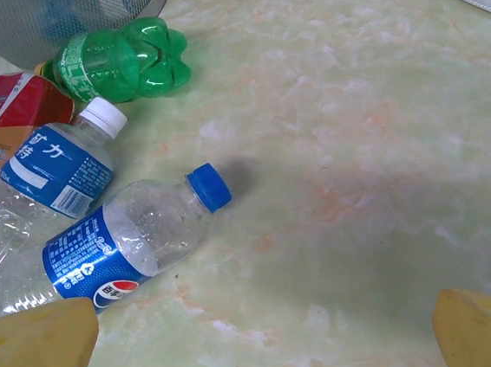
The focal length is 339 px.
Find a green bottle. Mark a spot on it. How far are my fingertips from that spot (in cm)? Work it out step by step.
Where the fingertips would meet: at (263, 310), depth: about 9.3 cm
Green bottle: at (125, 60), depth: about 26.4 cm
Forward = object depth - fingertip depth = 26.4 - 9.3 = 17.1 cm
Right of the fingertips: about -10.6 cm
Down from the fingertips: about -12.9 cm
Distance = sqrt(forward^2 + right^2 + down^2) = sqrt(17.1^2 + (-10.6)^2 + (-12.9)^2) = 23.9 cm
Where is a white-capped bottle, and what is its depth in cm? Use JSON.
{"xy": [60, 174], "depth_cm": 23.1}
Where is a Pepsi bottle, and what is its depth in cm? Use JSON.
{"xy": [125, 248], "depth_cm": 19.1}
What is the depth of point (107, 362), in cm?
21.8
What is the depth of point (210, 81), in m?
0.301
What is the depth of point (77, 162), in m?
0.237
